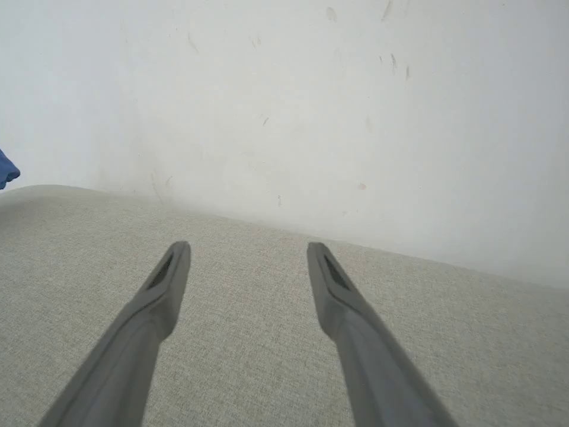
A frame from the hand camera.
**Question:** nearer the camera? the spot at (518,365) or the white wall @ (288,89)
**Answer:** spot at (518,365)

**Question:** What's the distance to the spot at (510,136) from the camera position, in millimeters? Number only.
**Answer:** 365

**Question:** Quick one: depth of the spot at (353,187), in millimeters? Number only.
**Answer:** 448

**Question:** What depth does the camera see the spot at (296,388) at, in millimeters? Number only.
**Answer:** 177

